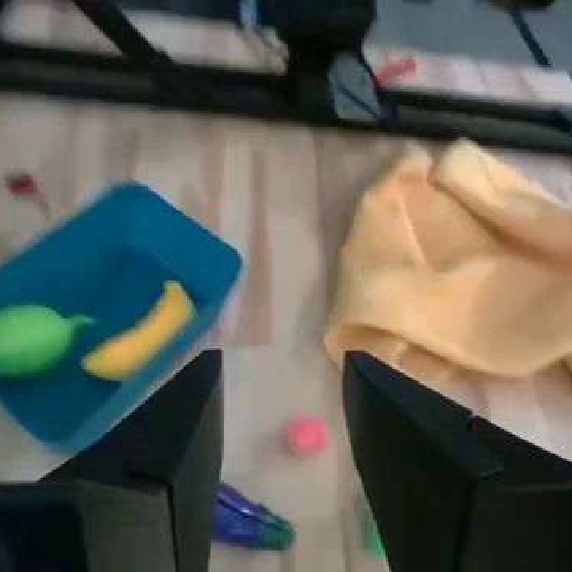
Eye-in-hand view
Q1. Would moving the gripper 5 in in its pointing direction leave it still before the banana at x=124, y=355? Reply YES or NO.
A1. YES

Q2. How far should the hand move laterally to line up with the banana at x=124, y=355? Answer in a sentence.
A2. To be in line with the banana at x=124, y=355, the fingertips should slide 9.7 cm left.

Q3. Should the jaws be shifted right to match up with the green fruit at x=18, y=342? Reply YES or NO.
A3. NO

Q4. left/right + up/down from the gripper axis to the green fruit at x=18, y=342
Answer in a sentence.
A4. In the end effector's frame, pointing the fingers straight at the green fruit at x=18, y=342 calls for a shift of 16.1 cm left and 9.9 cm down.

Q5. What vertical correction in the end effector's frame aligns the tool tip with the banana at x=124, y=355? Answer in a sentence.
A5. The up/down offset of the banana at x=124, y=355 from the tool axis, in the end effector's frame, is 12.0 cm down.

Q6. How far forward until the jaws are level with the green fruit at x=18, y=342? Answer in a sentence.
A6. The forward distance from the fingertips along the approach axis to the green fruit at x=18, y=342 is 20.8 cm.

